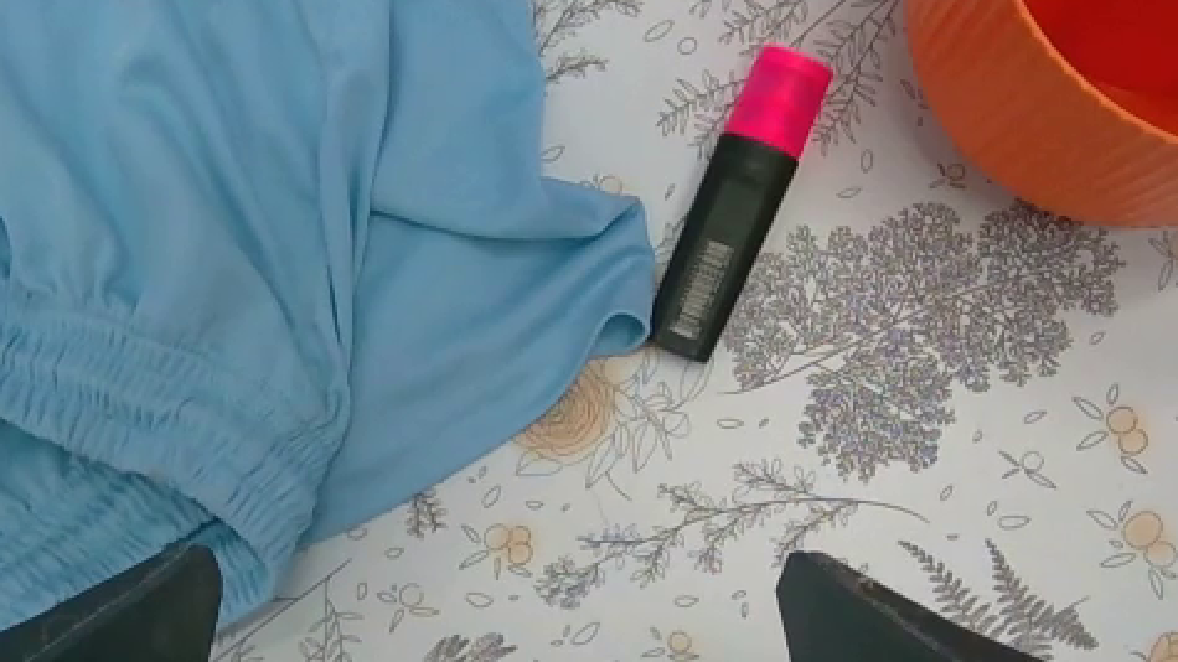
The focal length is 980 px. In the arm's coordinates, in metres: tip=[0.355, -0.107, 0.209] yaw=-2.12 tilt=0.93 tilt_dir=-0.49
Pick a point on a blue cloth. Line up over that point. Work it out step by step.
Blue cloth: pixel (107, 174)
Where the gripper would land: (553, 529)
Gap right in the picture ≈ -0.149 m
Gap up in the picture ≈ 0.120 m
Picture right, in the arm's axes = (cos(yaw), sin(yaw)) = (cos(-2.12), sin(-2.12)) = (-0.522, -0.853)
Picture up, in the arm's axes = (-sin(yaw), cos(yaw)) = (0.853, -0.522)
Move = gap right * picture right + gap up * picture up = -0.149 * (-0.522, -0.853) + 0.120 * (0.853, -0.522) = (0.180, 0.064) m
Goal = tip + move = (0.355, -0.107) + (0.180, 0.064) = (0.535, -0.043) m
Distance to move = sqrt(0.180^2 + 0.064^2) = 0.191 m
Lined up before the move (within 0.02 m)? 0.191 >= 0.02, so no
